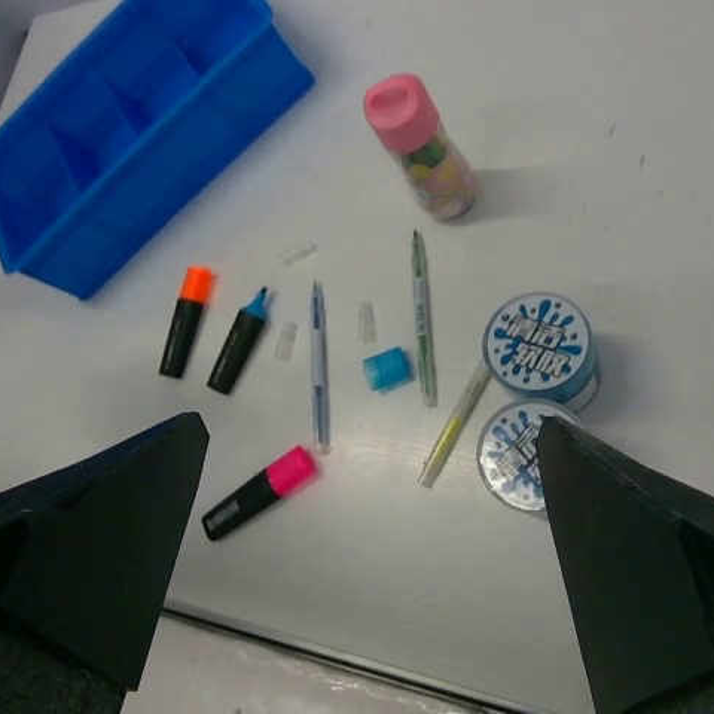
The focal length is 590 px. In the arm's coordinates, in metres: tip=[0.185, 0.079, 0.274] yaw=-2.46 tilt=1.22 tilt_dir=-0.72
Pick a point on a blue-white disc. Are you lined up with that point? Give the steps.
Blue-white disc: pixel (507, 464)
Going straight down, the gripper lands at: (527, 488)
Offset right in the picture ≈ -0.009 m
Offset up in the picture ≈ 0.014 m
Picture right, in the arm's axes = (cos(yaw), sin(yaw)) = (cos(-2.46), sin(-2.46)) = (-0.777, -0.630)
Picture up, in the arm's axes = (-sin(yaw), cos(yaw)) = (0.630, -0.777)
Move = offset right * picture right + offset up * picture up = -0.009 * (-0.777, -0.630) + 0.014 * (0.630, -0.777) = (0.016, -0.005) m
Goal = tip + move = (0.185, 0.079) + (0.016, -0.005) = (0.201, 0.074) m
Length of the move = sqrt(0.016^2 + (-0.005)^2) = 0.017 m
Lined up (within 0.02 m)? 0.017 < 0.02, so yes
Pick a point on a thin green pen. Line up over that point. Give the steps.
Thin green pen: pixel (418, 259)
Going straight down, the gripper lands at: (527, 488)
Offset right in the picture ≈ -0.087 m
Offset up in the picture ≈ 0.185 m
Picture right, in the arm's axes = (cos(yaw), sin(yaw)) = (cos(-2.46), sin(-2.46)) = (-0.777, -0.630)
Picture up, in the arm's axes = (-sin(yaw), cos(yaw)) = (0.630, -0.777)
Move = offset right * picture right + offset up * picture up = -0.087 * (-0.777, -0.630) + 0.185 * (0.630, -0.777) = (0.184, -0.089) m
Goal = tip + move = (0.185, 0.079) + (0.184, -0.089) = (0.369, -0.010) m
Length of the move = sqrt(0.184^2 + (-0.089)^2) = 0.204 m
Already lined up (within 0.02 m)? 0.204 >= 0.02, so no
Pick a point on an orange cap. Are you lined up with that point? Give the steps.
Orange cap: pixel (197, 286)
Going straight down, the gripper lands at: (527, 488)
Offset right in the picture ≈ -0.300 m
Offset up in the picture ≈ 0.193 m
Picture right, in the arm's axes = (cos(yaw), sin(yaw)) = (cos(-2.46), sin(-2.46)) = (-0.777, -0.630)
Picture up, in the arm's axes = (-sin(yaw), cos(yaw)) = (0.630, -0.777)
Move = offset right * picture right + offset up * picture up = -0.300 * (-0.777, -0.630) + 0.193 * (0.630, -0.777) = (0.355, 0.039) m
Goal = tip + move = (0.185, 0.079) + (0.355, 0.039) = (0.540, 0.118) m
Length of the move = sqrt(0.355^2 + 0.039^2) = 0.357 m
Lined up (within 0.02 m)? 0.357 >= 0.02, so no
